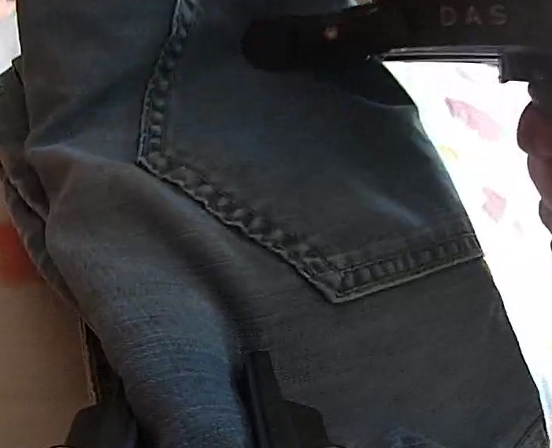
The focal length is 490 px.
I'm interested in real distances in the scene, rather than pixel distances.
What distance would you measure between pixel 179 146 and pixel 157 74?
2.8 cm

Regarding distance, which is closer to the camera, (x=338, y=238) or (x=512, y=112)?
(x=338, y=238)

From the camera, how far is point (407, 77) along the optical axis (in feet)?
1.404

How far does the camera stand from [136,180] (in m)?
0.125

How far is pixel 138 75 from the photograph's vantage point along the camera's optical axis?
0.144m

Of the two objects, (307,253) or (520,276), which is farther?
(520,276)

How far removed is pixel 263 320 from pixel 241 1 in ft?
0.349

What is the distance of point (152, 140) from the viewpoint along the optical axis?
0.137 metres

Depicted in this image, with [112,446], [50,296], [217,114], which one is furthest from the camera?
[50,296]

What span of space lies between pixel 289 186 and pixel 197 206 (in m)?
0.029

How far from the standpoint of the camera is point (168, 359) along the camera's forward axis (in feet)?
0.320

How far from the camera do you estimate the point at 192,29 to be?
0.151m

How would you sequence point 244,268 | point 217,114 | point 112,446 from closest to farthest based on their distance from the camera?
point 112,446 < point 244,268 < point 217,114

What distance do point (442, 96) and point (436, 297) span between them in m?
0.331

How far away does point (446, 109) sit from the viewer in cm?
40.2

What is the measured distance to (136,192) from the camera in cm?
12.3

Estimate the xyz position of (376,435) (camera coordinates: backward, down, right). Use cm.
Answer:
(-11.7, 5.4, 2.8)

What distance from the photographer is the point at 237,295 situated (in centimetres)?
12.1

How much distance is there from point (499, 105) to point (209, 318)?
0.461 m

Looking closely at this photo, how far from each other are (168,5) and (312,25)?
0.048m

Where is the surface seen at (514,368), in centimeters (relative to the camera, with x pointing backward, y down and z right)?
(-13.7, 4.4, 7.7)

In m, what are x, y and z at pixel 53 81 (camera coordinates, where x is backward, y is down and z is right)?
(-0.139, -0.047, -0.069)
